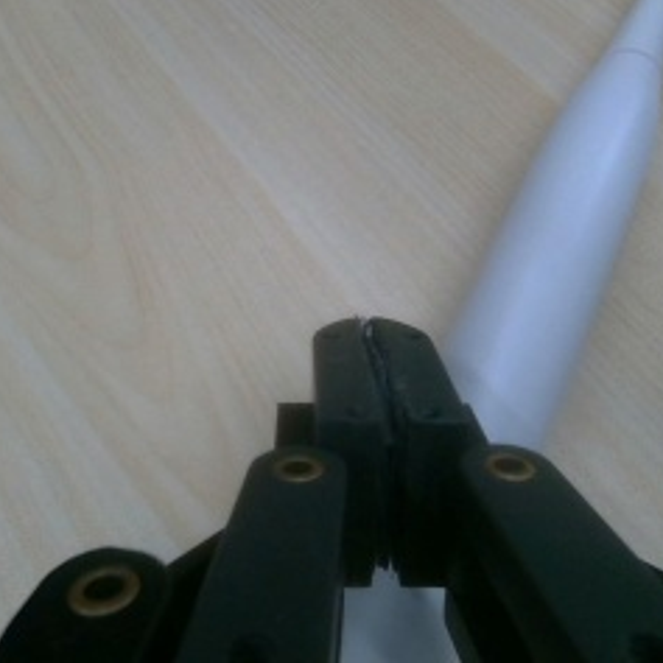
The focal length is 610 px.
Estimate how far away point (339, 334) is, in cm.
10.4
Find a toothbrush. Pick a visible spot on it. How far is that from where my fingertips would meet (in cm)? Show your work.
Where the fingertips would meet: at (357, 374), depth ~ 11.2 cm
Toothbrush: at (518, 334), depth ~ 12.1 cm
Ahead = object depth - fingertip depth = 12.1 - 11.2 = 0.9 cm
Right of the fingertips ~ 3.3 cm
Down from the fingertips ~ -0.7 cm
Total distance = sqrt(ahead**2 + right**2 + down**2) = sqrt(0.9**2 + 3.3**2 + (-0.7)**2) = 3.5 cm
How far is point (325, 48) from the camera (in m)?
0.176
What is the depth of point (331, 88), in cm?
17.0
